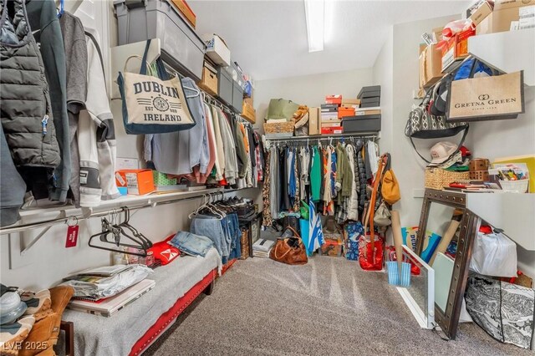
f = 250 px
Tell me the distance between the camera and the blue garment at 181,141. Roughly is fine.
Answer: 6 ft
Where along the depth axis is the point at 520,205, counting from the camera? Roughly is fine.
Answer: 5 ft
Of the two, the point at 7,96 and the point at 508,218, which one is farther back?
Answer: The point at 508,218
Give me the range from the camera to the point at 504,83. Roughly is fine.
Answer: 5 ft
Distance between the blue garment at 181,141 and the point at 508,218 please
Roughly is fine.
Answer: 7 ft
